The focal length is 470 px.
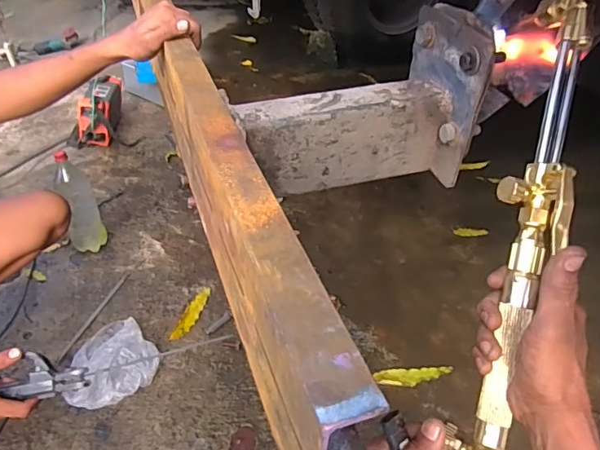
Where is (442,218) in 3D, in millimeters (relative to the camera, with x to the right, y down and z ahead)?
(453, -20, 1543)

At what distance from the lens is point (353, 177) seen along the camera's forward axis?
543 millimetres

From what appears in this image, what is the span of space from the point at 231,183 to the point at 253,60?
7.133 ft

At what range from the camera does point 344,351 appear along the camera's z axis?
26.1cm

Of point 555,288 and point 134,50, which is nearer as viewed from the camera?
point 555,288

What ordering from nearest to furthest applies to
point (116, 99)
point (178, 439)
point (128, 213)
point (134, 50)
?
point (134, 50), point (178, 439), point (128, 213), point (116, 99)

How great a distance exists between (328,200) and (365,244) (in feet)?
0.76

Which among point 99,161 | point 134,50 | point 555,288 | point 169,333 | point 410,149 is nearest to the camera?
point 555,288

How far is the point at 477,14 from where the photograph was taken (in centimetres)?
49.5

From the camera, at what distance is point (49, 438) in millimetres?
879

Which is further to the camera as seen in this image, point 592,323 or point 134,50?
point 592,323

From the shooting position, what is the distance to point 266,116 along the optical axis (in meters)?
0.47

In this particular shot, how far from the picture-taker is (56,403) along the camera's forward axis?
0.93 m

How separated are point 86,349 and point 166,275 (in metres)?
0.29

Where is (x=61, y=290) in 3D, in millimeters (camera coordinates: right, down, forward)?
(-607, 167, 1172)

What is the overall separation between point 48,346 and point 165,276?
322 millimetres

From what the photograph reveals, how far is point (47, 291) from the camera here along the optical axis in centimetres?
116.8

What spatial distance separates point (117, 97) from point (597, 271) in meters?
1.73

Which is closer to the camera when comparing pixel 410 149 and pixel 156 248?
pixel 410 149

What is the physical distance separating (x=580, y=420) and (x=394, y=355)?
0.78 m

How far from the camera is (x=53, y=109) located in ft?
5.97

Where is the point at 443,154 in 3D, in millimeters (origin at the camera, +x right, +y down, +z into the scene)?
(161, -79, 544)

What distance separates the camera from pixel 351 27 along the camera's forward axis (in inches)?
87.23
